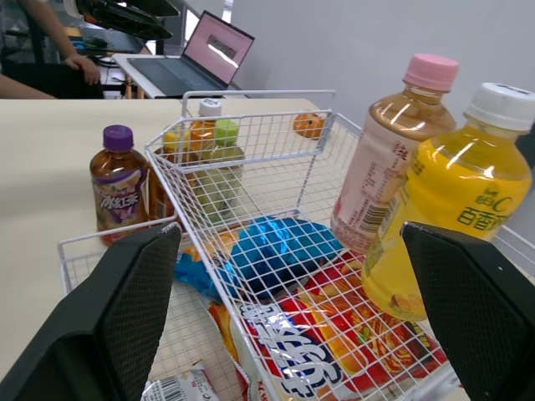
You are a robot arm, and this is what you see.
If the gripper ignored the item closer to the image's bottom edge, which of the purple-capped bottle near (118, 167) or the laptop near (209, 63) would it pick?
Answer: the laptop
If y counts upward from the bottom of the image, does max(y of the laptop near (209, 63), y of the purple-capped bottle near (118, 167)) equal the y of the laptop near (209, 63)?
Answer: yes
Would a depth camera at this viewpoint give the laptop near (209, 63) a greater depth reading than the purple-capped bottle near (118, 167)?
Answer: yes
